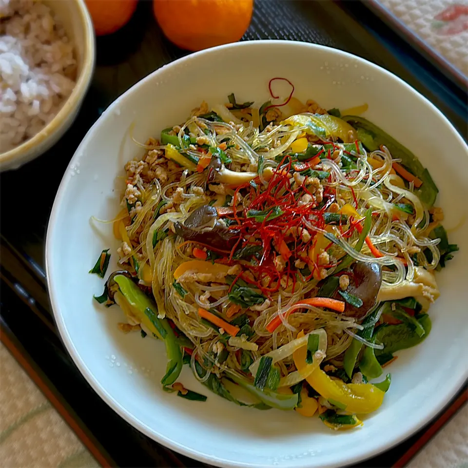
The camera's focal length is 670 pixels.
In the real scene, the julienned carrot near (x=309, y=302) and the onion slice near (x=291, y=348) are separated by 0.024 m, point to point.
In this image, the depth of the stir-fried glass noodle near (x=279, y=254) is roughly 0.329 m.
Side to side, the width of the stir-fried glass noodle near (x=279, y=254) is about 0.166 m.
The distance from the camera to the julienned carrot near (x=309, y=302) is 0.324 m.
